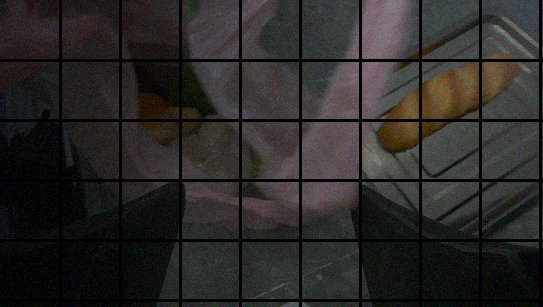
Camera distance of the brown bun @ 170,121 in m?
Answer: 0.299
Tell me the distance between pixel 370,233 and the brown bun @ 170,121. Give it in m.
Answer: 0.248
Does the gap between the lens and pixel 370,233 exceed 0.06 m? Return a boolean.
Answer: true
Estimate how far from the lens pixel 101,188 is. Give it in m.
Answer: 0.388
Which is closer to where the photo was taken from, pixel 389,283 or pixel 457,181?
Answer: pixel 389,283
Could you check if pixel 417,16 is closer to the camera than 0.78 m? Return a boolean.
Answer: true
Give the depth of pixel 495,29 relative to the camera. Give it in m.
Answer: 0.426
